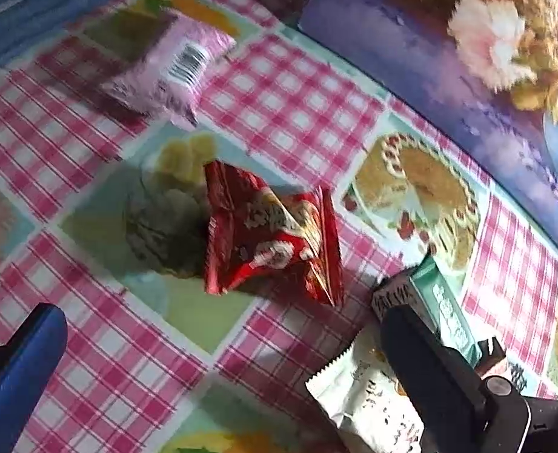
Q: what is distance of the pink packet at pixel (166, 69) to the camera
A: 20.7 centimeters.
Q: what is distance of the white packet at pixel (369, 409) to the camera
A: 17.2 centimeters.
Q: what is distance of the surface at (53, 433) to the camera
A: 14.3 centimeters.
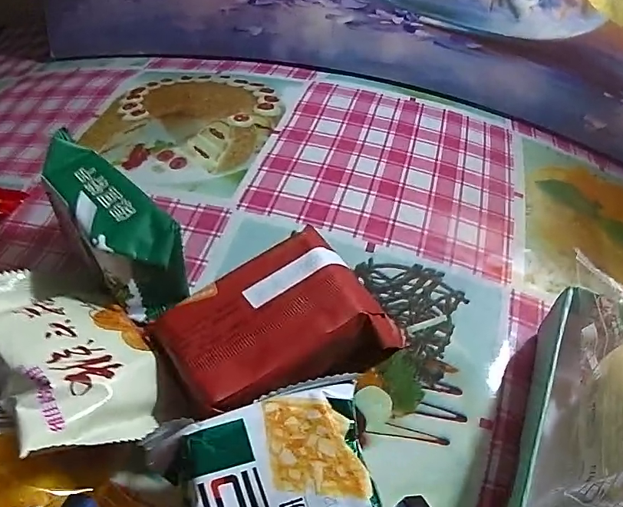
Q: what is distance of the white packet at pixel (64, 377) to the camera
A: 11.5 centimeters.
Q: what is distance of the red-brown packet at pixel (271, 323) to the camera
A: 14.5 centimeters.
Q: what is distance of the surface at (267, 318) to the camera
A: 14.6 centimeters.
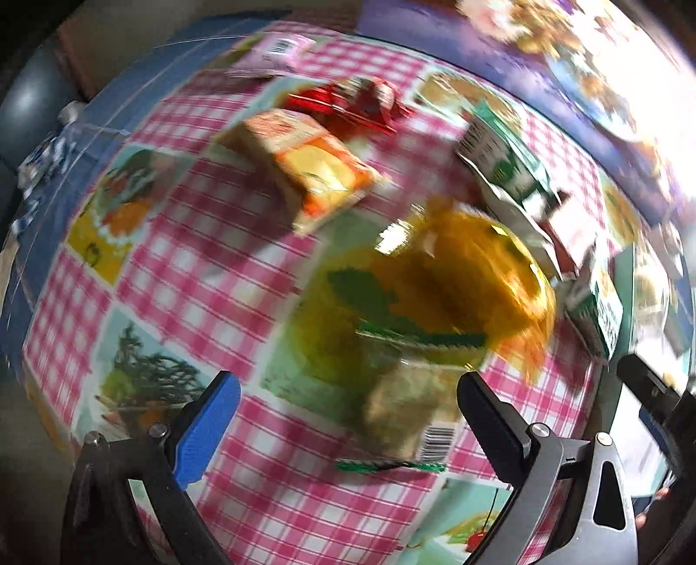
Q: what is distance of the blurred orange packet at pixel (474, 277) to the camera
A: 11.9 centimeters.
Q: what is distance of the surface at (365, 243) to the camera
A: 15.5 centimeters.
Q: what is distance of the surface at (132, 314) to the camera
A: 13.7 centimeters.
